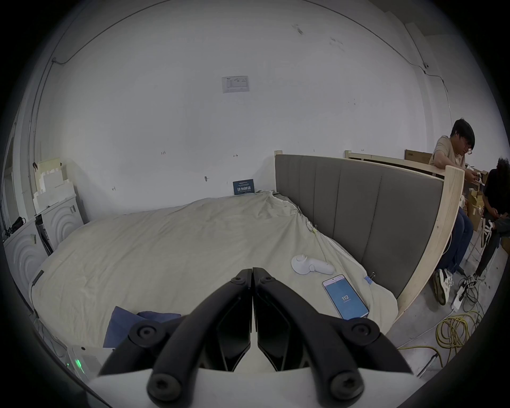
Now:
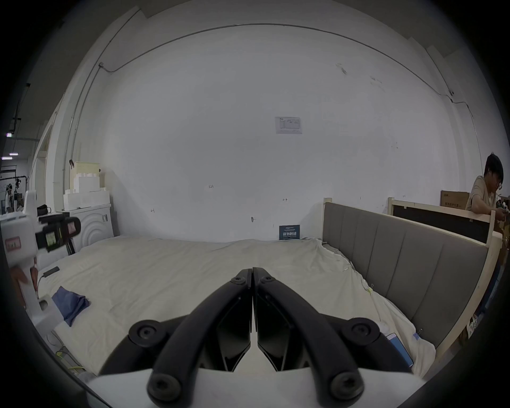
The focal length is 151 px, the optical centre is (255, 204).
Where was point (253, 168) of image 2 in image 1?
[201, 129]
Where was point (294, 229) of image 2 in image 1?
[248, 184]
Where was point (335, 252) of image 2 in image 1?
[284, 199]
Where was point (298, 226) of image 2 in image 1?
[251, 180]
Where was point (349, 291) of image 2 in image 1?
[292, 232]
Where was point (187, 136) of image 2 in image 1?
[137, 108]
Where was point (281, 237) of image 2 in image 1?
[236, 193]
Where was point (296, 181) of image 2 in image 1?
[245, 137]
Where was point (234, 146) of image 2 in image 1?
[182, 110]
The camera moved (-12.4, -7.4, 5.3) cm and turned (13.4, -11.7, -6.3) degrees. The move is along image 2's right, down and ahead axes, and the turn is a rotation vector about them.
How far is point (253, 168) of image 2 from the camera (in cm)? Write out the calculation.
In image 1: (201, 129)
Lens distortion: too large to triangulate
Depth by eye ≈ 120.1 cm
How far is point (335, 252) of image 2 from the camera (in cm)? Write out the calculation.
In image 1: (284, 199)
Lens distortion: too large to triangulate
Depth by eye ≈ 76.6 cm
